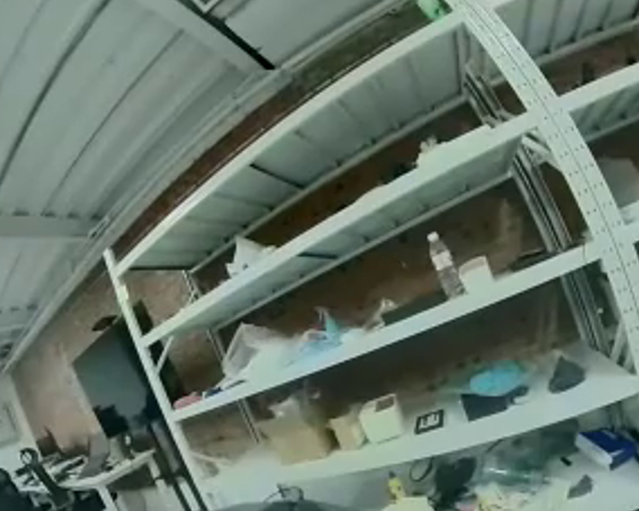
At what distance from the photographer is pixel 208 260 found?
2128mm

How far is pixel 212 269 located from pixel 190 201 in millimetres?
805

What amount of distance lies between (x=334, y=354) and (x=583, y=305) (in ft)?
3.620

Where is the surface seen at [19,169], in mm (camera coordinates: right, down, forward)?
(-1941, -677, 1813)

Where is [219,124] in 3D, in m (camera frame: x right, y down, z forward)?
(-0.596, -0.817, 2.047)

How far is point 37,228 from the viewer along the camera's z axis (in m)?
2.232

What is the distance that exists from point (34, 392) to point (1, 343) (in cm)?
89.9

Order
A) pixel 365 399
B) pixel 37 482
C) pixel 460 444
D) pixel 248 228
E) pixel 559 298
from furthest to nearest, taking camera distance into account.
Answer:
pixel 37 482, pixel 248 228, pixel 365 399, pixel 559 298, pixel 460 444

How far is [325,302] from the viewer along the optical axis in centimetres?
182.4

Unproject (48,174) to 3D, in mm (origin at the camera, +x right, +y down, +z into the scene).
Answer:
(-1868, -666, 2024)

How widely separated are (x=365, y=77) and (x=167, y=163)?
1551 mm

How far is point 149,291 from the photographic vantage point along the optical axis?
7.936 ft

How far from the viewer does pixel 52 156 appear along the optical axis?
1921 mm

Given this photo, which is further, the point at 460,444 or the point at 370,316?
the point at 370,316

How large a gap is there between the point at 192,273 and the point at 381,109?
1516 mm

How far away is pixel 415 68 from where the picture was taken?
4.034ft

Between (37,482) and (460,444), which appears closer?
(460,444)

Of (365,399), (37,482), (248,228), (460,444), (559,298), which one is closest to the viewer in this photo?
(460,444)

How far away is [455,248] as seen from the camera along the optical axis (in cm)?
157.0

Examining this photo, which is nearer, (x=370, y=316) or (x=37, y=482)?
(x=370, y=316)

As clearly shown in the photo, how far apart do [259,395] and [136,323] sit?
35.17 inches

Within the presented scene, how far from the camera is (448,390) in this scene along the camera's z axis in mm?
1137

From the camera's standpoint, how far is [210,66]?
2.024 meters
